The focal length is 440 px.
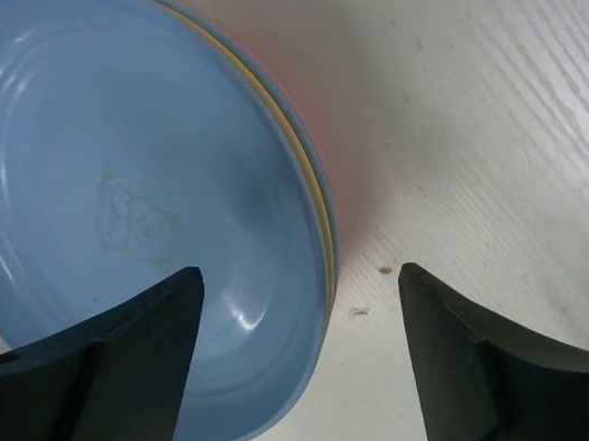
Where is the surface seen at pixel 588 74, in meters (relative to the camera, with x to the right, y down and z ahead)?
(0.106, -0.053, 0.151)

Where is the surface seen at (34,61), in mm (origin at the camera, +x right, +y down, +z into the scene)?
(-101, -62, 173)

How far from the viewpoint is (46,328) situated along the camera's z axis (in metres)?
0.232

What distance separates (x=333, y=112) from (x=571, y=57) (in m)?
0.090

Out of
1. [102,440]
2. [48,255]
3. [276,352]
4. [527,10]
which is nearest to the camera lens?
[102,440]

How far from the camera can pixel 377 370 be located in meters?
0.224

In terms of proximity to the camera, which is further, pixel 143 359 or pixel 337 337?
pixel 337 337

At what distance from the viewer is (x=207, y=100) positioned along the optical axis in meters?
0.154

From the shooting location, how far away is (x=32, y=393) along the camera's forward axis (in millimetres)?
64

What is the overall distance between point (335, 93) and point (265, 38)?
37 mm

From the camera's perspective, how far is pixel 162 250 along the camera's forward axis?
195 mm

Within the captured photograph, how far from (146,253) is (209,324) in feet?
0.138

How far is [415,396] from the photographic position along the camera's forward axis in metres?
0.223

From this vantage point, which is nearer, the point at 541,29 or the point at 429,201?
the point at 541,29

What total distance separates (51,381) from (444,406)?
80mm

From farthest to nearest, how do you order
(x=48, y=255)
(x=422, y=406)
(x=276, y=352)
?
(x=48, y=255)
(x=276, y=352)
(x=422, y=406)

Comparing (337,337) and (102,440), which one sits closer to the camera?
(102,440)

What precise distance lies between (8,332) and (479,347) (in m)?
0.235

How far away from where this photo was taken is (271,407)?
0.175 meters

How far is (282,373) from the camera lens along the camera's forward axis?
0.178 m

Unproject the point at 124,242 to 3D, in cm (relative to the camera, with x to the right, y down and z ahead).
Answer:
(-7.6, 1.0, 20.1)

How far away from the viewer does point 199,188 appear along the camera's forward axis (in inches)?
6.89

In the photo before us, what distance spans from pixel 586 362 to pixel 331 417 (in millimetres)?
203
